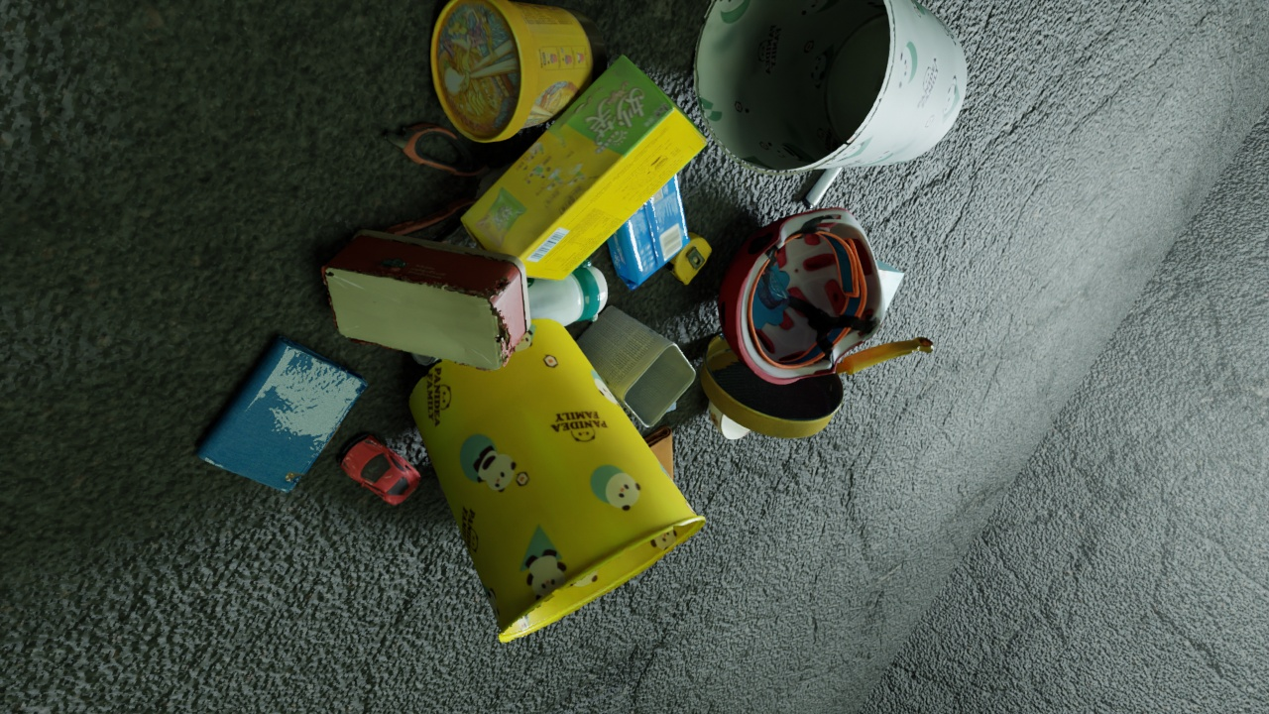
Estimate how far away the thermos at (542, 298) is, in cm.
94.7
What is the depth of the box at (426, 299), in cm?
79.4
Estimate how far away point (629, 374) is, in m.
1.039
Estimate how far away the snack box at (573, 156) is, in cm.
85.1
